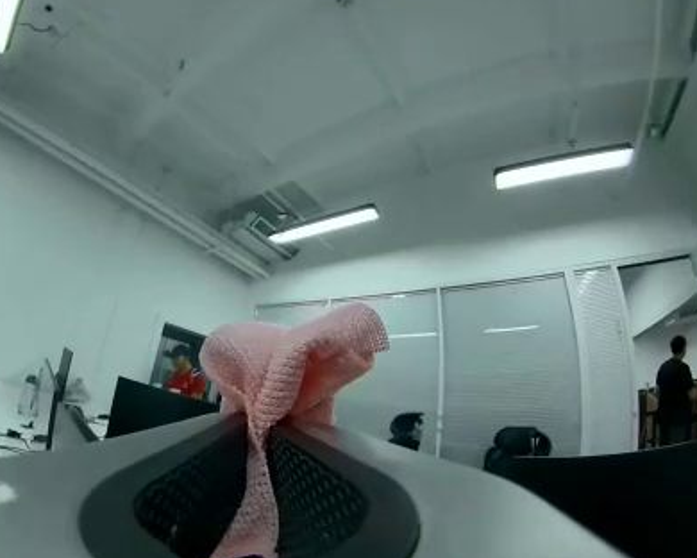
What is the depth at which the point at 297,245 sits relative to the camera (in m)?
3.618

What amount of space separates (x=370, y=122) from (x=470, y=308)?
6.119 ft

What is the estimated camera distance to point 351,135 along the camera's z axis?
2380 millimetres

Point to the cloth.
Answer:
(290, 376)

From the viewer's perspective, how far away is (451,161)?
2.834 metres

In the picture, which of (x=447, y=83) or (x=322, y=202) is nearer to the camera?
(x=447, y=83)

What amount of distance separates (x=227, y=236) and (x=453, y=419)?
3.060 metres

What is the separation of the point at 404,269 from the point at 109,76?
3.353 metres

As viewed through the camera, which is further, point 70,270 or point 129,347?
point 129,347

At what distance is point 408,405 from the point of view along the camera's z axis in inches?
92.16

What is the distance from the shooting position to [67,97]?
52.53 inches

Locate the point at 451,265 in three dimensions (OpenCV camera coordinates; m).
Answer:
(1.003, -0.129, 2.691)

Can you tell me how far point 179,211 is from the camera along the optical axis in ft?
7.754

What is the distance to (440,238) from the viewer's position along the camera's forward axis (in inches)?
111.86

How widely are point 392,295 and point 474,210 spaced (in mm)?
1221

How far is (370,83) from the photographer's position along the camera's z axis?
2.014m

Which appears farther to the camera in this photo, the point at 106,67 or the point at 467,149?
the point at 467,149

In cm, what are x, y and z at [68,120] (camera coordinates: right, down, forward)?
(-266.6, -170.3, 151.4)
